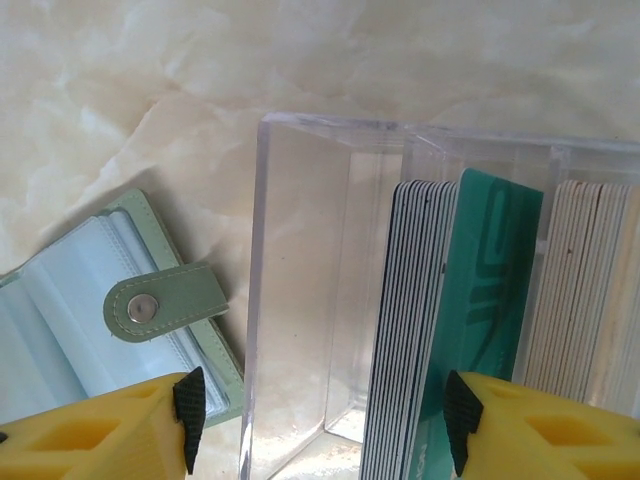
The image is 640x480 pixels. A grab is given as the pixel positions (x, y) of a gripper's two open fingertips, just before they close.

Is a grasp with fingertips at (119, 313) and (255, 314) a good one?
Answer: Yes

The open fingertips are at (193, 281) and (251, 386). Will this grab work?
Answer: No

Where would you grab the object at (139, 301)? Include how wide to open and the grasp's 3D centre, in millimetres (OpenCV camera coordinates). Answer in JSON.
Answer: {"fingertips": [[158, 238], [209, 345]], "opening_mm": 48, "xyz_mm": [-55, 19, 158]}

